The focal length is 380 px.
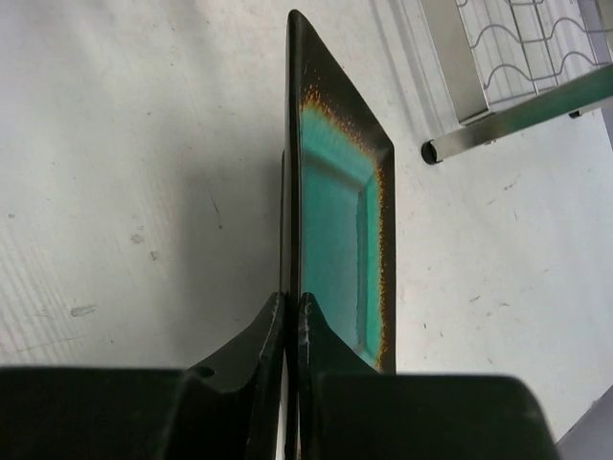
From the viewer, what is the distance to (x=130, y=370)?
0.033 metres

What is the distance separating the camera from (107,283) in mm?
234

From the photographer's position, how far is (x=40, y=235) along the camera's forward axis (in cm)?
22.0

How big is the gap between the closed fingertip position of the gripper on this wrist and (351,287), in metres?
0.089

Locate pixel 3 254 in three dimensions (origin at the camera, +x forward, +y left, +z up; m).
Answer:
(0.211, 0.173, -0.011)

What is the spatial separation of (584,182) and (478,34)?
24.1 cm

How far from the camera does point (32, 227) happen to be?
21.8cm

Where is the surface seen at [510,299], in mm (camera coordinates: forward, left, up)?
(401, -219, -69)

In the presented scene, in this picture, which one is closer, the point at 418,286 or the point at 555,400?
the point at 418,286

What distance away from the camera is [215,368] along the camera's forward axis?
42mm

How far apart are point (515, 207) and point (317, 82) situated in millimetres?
337

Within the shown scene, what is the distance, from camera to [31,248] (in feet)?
0.713

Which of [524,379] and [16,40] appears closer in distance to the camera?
[16,40]

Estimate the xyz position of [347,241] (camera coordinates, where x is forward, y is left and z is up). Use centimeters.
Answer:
(22.0, -2.4, -0.3)

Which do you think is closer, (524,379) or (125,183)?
(125,183)

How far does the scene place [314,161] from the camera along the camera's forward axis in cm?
17.2

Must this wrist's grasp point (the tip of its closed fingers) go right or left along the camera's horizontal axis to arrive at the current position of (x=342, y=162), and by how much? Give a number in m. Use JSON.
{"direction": "right", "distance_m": 0.026}

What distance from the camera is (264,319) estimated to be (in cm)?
9.3

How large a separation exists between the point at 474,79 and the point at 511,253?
20.7cm

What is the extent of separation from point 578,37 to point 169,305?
587mm

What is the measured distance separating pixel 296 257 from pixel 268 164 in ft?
0.532

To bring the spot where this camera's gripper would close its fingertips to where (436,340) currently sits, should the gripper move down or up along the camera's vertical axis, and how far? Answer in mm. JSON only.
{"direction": "down", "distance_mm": 82}

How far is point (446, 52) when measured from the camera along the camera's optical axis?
0.296 m

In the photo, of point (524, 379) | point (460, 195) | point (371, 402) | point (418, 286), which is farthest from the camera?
point (524, 379)

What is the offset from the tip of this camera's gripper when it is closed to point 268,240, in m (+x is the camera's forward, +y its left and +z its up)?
(0.134, 0.022, 0.013)

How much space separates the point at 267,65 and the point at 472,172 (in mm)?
233

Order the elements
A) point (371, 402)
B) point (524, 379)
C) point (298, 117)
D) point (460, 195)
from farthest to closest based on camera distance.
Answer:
1. point (524, 379)
2. point (460, 195)
3. point (298, 117)
4. point (371, 402)
